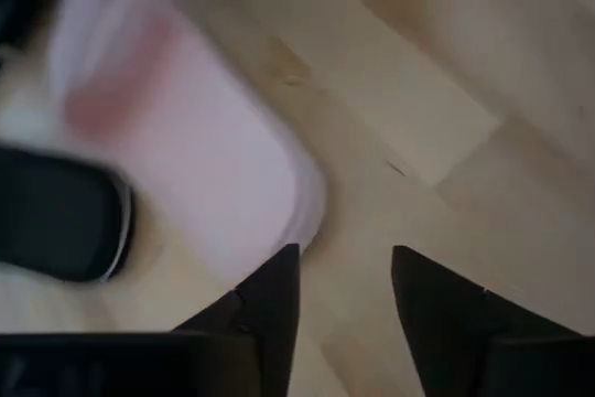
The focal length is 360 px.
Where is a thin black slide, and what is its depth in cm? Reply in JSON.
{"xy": [45, 205], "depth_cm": 24.8}
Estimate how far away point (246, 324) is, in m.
0.061
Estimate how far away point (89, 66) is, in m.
0.220
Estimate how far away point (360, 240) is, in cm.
17.4
